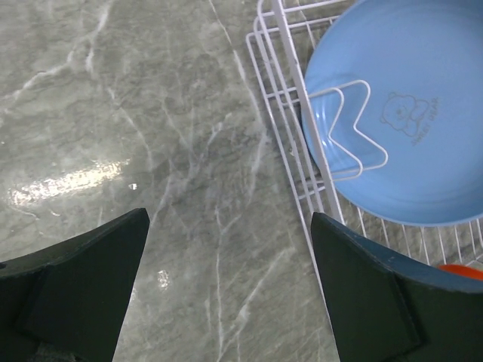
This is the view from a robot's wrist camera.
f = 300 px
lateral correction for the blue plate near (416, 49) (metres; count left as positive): -0.146
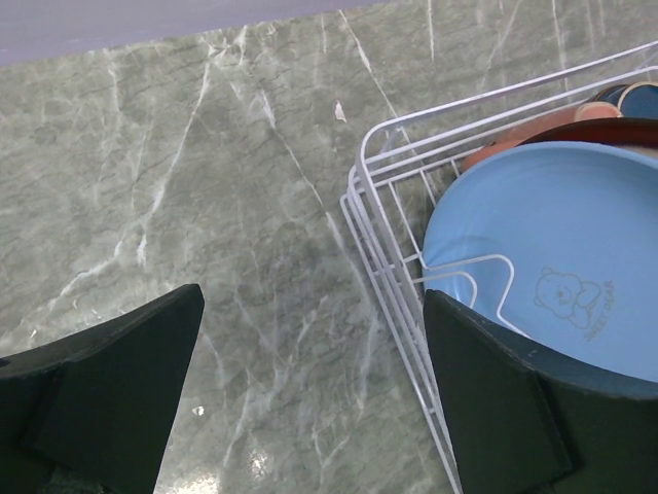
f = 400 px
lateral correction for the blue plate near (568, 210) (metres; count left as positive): -0.145
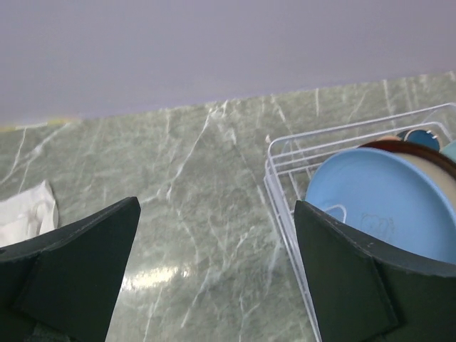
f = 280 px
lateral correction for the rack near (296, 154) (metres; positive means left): -0.121
